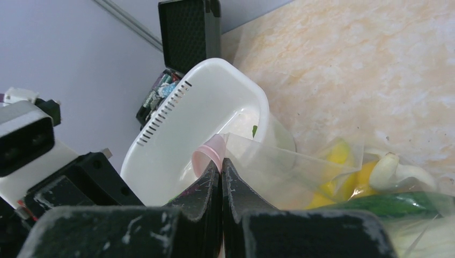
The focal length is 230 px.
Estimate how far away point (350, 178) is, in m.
0.294
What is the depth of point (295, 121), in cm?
44.6
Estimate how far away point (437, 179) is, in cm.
27.6
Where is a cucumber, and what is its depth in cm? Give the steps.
Pixel: (412, 204)
Endpoints: (385, 194), (386, 218)
Span in pixels = sqrt((386 - 385)^2 + (218 - 194)^2) = 24 px
Physical span ≈ 2.8 cm
Depth = focal length * physical span / span in pixels = 230 * 2.8 / 24 = 26.8 cm
